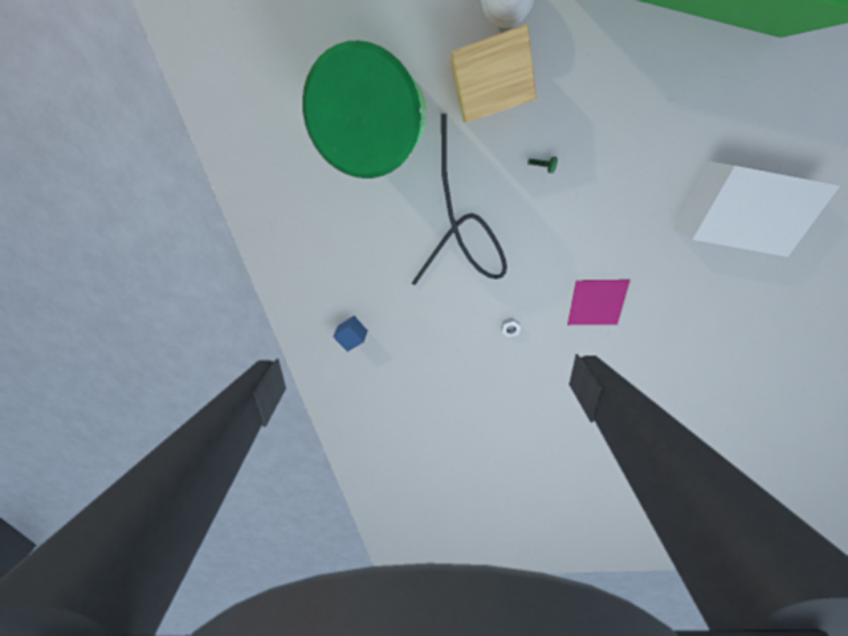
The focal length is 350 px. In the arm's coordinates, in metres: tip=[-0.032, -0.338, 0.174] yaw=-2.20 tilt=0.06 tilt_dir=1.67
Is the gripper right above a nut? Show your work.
Nut: pixel (512, 331)
Spot straight below the gripper: (435, 210)
Error right in the picture ≈ 0.090 m
Error up in the picture ≈ -0.140 m
Picture right, in the arm's axes = (cos(yaw), sin(yaw)) = (cos(-2.20), sin(-2.20)) = (-0.589, -0.808)
Picture up, in the arm's axes = (-sin(yaw), cos(yaw)) = (0.808, -0.589)
Move = error right × picture right + error up × picture up = 0.090 × (-0.589, -0.808) + (-0.140) × (0.808, -0.589) = (-0.166, 0.010) m
Goal = tip + move = (-0.032, -0.338) + (-0.166, 0.010) = (-0.198, -0.328) m
Distance to move = √((-0.166)² + 0.010²) = 0.166 m
Lined up (within 0.02 m)? 0.166 ≥ 0.02, so no
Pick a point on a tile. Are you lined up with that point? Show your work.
Tile: pixel (598, 302)
Spot straight below the gripper: (435, 210)
Error right in the picture ≈ 0.181 m
Error up in the picture ≈ -0.103 m
Picture right, in the arm's axes = (cos(yaw), sin(yaw)) = (cos(-2.20), sin(-2.20)) = (-0.589, -0.808)
Picture up, in the arm's axes = (-sin(yaw), cos(yaw)) = (0.808, -0.589)
Move = error right × picture right + error up × picture up = 0.181 × (-0.589, -0.808) + (-0.103) × (0.808, -0.589) = (-0.190, -0.086) m
Goal = tip + move = (-0.032, -0.338) + (-0.190, -0.086) = (-0.222, -0.424) m
Distance to move = √((-0.190)² + (-0.086)²) = 0.209 m
Lined up (within 0.02 m)? 0.209 ≥ 0.02, so no
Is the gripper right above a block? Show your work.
Block: pixel (494, 74)
Spot straight below the gripper: (435, 210)
Error right in the picture ≈ 0.043 m
Error up in the picture ≈ 0.106 m
Picture right, in the arm's axes = (cos(yaw), sin(yaw)) = (cos(-2.20), sin(-2.20)) = (-0.589, -0.808)
Picture up, in the arm's axes = (-sin(yaw), cos(yaw)) = (0.808, -0.589)
Move = error right × picture right + error up × picture up = 0.043 × (-0.589, -0.808) + 0.106 × (0.808, -0.589) = (0.060, -0.097) m
Goal = tip + move = (-0.032, -0.338) + (0.060, -0.097) = (0.028, -0.435) m
Distance to move = √(0.060² + (-0.097)²) = 0.114 m
Lined up (within 0.02 m)? 0.114 ≥ 0.02, so no
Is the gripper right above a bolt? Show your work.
Bolt: pixel (545, 163)
Spot straight below the gripper: (435, 210)
Error right in the picture ≈ 0.099 m
Error up in the picture ≈ 0.042 m
Picture right, in the arm's axes = (cos(yaw), sin(yaw)) = (cos(-2.20), sin(-2.20)) = (-0.589, -0.808)
Picture up, in the arm's axes = (-sin(yaw), cos(yaw)) = (0.808, -0.589)
Move = error right × picture right + error up × picture up = 0.099 × (-0.589, -0.808) + 0.042 × (0.808, -0.589) = (-0.024, -0.105) m
Goal = tip + move = (-0.032, -0.338) + (-0.024, -0.105) = (-0.056, -0.443) m
Distance to move = √((-0.024)² + (-0.105)²) = 0.108 m
Lined up (within 0.02 m)? 0.108 ≥ 0.02, so no
